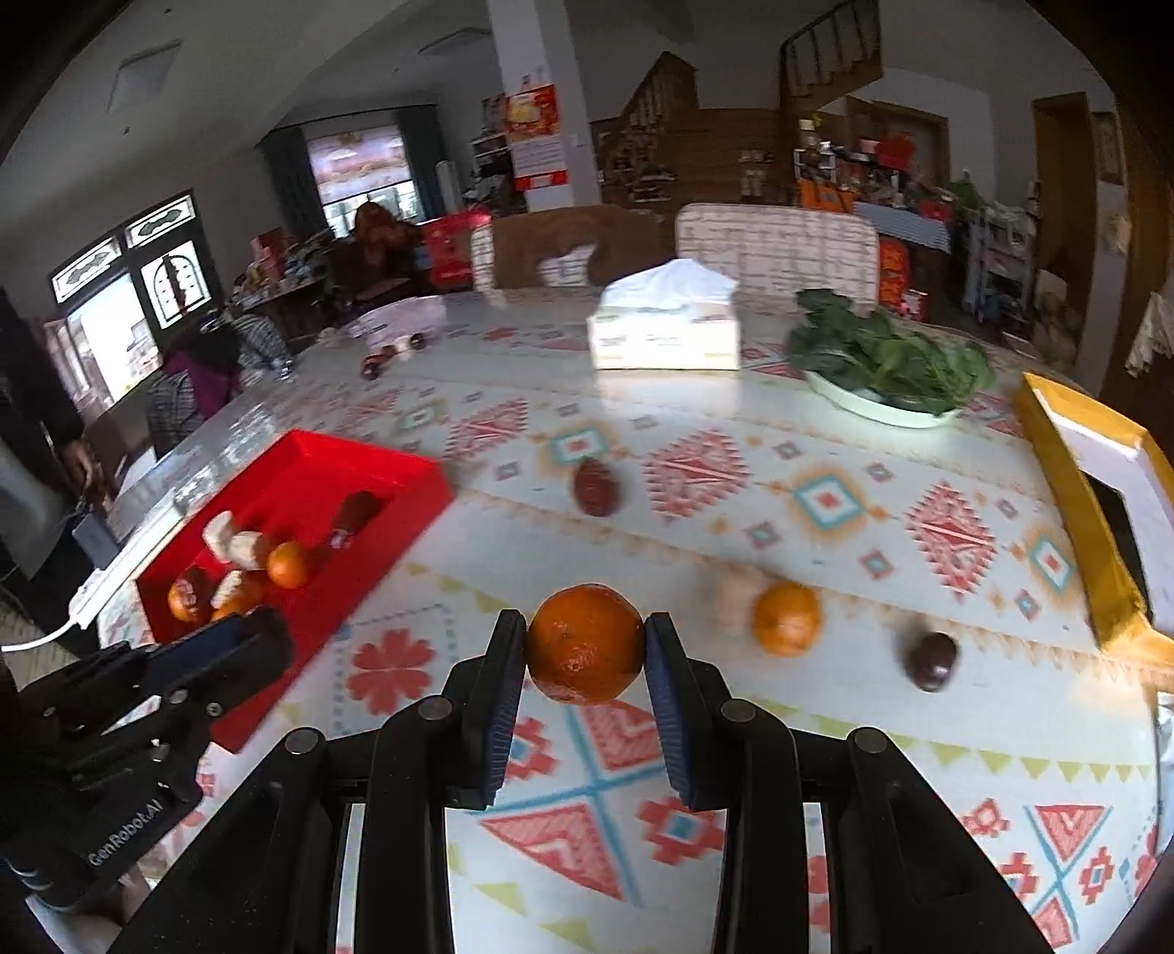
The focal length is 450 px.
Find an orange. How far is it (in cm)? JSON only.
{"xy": [585, 643], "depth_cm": 10.9}
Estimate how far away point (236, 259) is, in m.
3.312
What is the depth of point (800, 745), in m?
0.070
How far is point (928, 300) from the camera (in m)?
1.930
